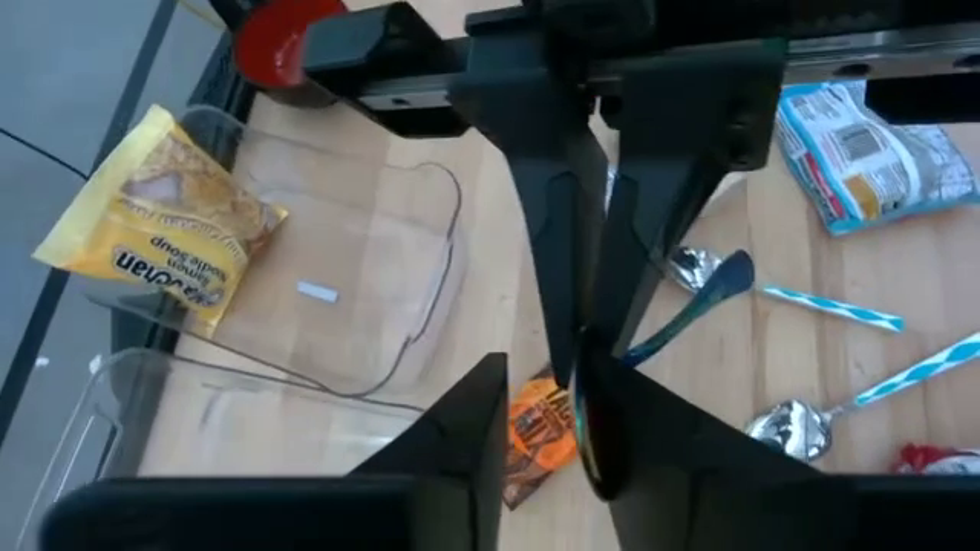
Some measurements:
tool tip to the handle near column 890, row 322 along axis - 241 mm.
the handle near column 890, row 322 side relative to gripper (left/right) - Right.
